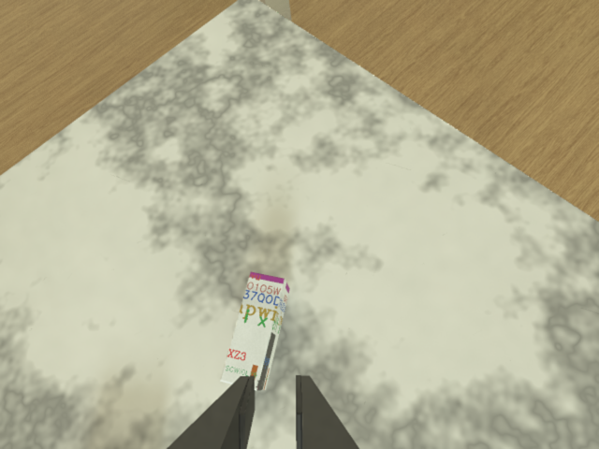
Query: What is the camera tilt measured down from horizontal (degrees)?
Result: 67 degrees
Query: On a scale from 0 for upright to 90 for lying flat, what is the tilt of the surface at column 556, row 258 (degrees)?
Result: 90 degrees
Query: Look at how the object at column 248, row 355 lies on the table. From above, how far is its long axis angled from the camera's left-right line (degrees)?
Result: 77 degrees
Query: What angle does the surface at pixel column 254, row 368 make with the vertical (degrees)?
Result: 90 degrees
